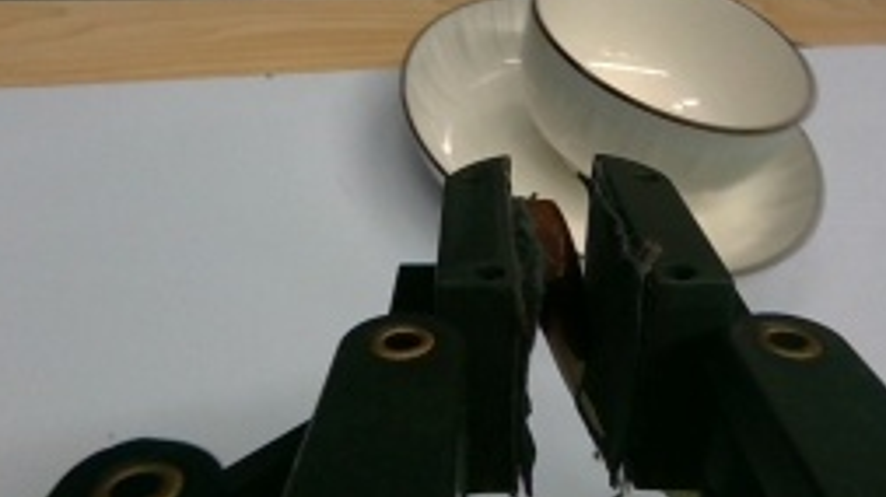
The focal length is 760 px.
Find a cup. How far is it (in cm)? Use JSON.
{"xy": [667, 85], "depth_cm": 33.6}
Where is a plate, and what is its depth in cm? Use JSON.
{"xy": [754, 211], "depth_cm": 31.6}
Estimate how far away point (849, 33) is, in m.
0.548
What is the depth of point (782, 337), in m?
0.073
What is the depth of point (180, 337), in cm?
23.9
